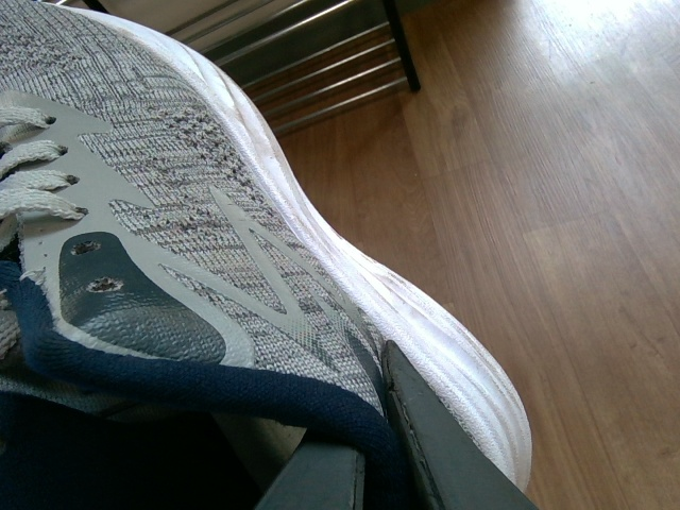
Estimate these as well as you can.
Of the spot at pixel [646, 225] and the spot at pixel [288, 374], the one nearer the lens is the spot at pixel [288, 374].
Of the spot at pixel [64, 328] and the spot at pixel [565, 417], the one nearer the lens is the spot at pixel [64, 328].
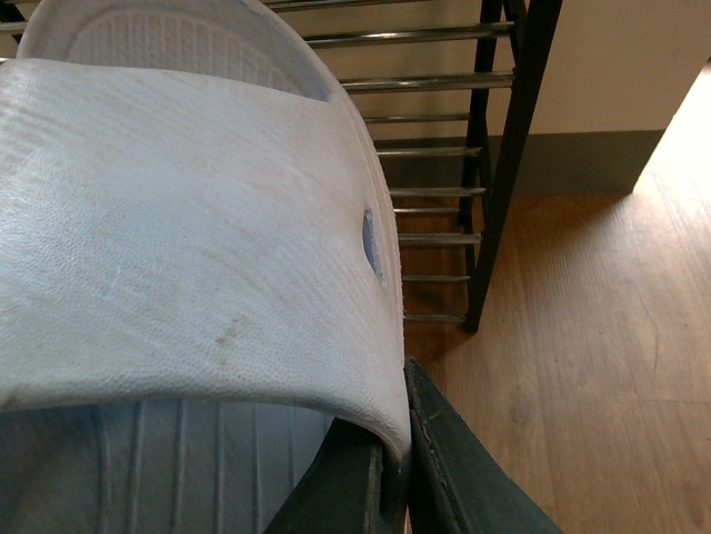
Of the spot at pixel [647, 340] and the spot at pixel [119, 29], the one nearer the lens is the spot at pixel [119, 29].
Of the spot at pixel [527, 226] and the spot at pixel [536, 377], the one nearer the lens is the spot at pixel [536, 377].
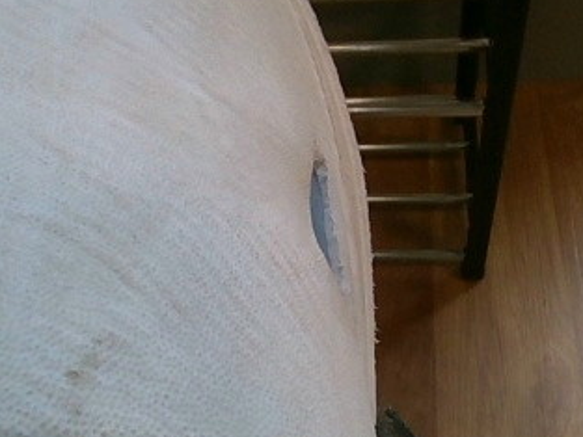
Of the spot at pixel [257, 41] and the spot at pixel [494, 411], the one nearer the lens is the spot at pixel [257, 41].
Of the spot at pixel [580, 339] and the spot at pixel [230, 419], the one nearer the lens is the spot at pixel [230, 419].
